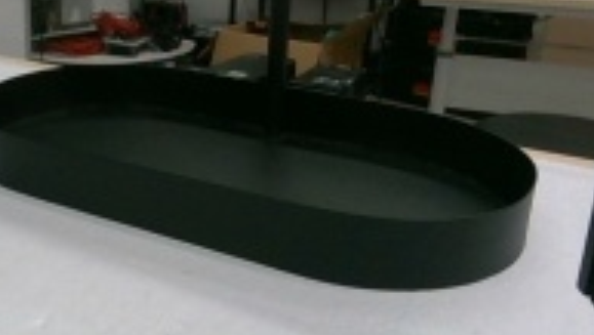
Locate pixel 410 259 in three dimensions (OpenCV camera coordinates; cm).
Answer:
(4.1, 3.4, 26.0)

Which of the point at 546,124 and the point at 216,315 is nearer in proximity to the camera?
the point at 216,315

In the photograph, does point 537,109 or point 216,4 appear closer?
point 537,109

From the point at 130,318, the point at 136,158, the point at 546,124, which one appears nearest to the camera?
the point at 130,318

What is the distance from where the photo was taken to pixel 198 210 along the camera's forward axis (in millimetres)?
274

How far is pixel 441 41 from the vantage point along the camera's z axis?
1837 millimetres

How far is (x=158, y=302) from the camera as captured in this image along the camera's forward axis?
238 mm

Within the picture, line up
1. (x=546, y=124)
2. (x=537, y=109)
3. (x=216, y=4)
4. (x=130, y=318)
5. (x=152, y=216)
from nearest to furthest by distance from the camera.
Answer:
(x=130, y=318) < (x=152, y=216) < (x=546, y=124) < (x=537, y=109) < (x=216, y=4)

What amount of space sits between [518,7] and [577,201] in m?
1.116

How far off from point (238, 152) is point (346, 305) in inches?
6.39

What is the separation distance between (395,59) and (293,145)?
2.656 metres

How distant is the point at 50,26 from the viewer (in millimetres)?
3118

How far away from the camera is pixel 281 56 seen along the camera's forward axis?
0.396 metres

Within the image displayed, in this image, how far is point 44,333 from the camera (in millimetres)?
214

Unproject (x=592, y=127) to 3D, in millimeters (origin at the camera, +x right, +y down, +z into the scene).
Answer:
(493, -70, 1220)

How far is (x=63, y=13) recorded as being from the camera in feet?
10.549

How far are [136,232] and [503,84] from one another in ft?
5.837

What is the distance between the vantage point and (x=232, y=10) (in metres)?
3.529

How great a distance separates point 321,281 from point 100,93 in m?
0.239

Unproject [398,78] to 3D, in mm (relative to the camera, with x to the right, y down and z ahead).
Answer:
(433, -396, 3037)

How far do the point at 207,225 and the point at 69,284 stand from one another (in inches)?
2.41

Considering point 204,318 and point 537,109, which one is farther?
point 537,109

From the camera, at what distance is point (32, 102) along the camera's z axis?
0.407m
